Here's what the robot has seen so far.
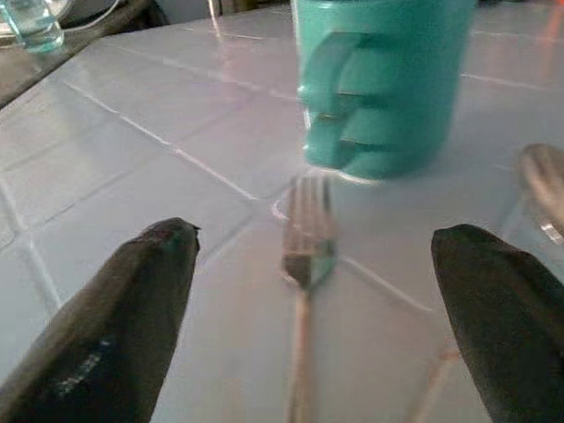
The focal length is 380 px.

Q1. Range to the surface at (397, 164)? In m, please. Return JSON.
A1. {"result_m": 0.180}

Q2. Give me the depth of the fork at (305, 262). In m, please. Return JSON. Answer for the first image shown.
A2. {"result_m": 0.164}

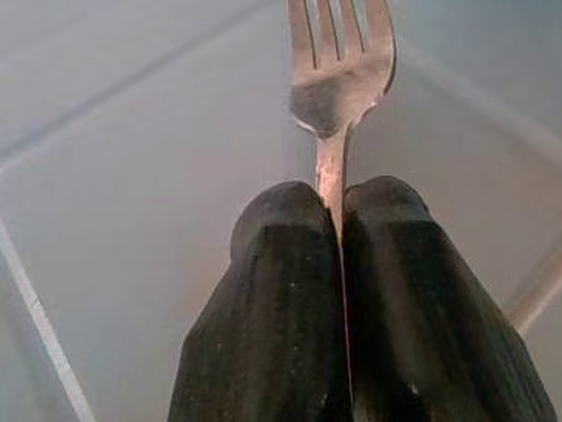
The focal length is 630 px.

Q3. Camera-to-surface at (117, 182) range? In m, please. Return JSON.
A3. {"result_m": 0.136}

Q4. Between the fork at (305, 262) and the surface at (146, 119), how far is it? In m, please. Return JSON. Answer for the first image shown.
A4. {"result_m": 0.218}

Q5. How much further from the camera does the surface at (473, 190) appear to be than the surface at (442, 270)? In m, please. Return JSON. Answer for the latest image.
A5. {"result_m": 0.055}

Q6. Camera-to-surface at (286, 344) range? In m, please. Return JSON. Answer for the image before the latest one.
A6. {"result_m": 0.136}

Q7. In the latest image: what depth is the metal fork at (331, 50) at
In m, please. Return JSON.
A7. {"result_m": 0.137}

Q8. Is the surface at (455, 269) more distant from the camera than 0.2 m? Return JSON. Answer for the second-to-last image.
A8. {"result": false}

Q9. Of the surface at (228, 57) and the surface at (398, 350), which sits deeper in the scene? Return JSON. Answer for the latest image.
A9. {"result": "surface at (228, 57)"}

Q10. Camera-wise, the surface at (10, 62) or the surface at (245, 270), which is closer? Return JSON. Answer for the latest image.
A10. {"result": "surface at (245, 270)"}

